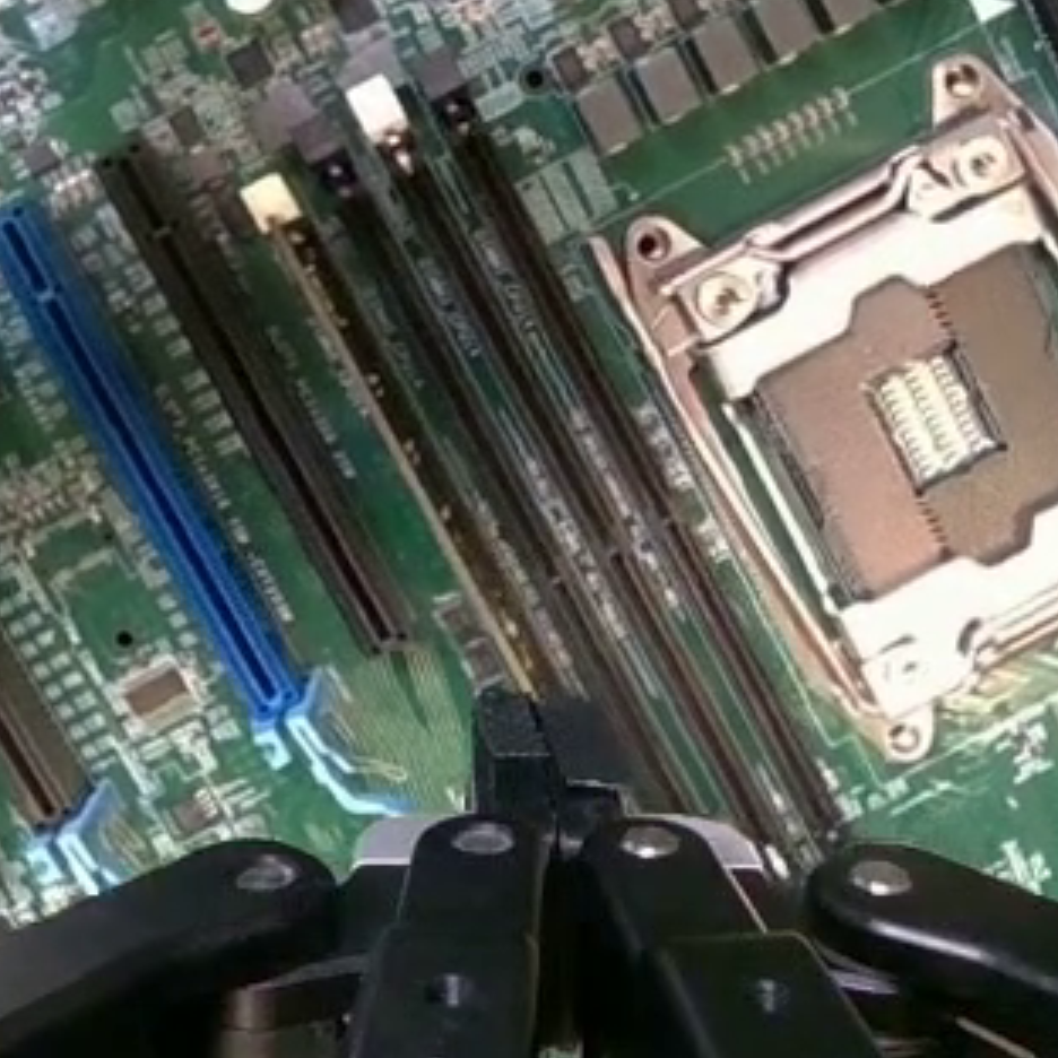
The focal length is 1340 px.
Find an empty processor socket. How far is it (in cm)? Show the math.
Location: (930, 432)
Edges: (824, 197), (1053, 639)
Apparent size = sqrt((1053 - 824)**2 + (639 - 197)**2) = 498 px
True size ~ 8.3 cm
Distance from the camera = focal length * true size / apparent size = 1340 * 8.3 / 498 = 22.3 cm
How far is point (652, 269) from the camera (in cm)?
21.6
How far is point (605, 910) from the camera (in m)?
0.102
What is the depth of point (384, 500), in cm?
22.0
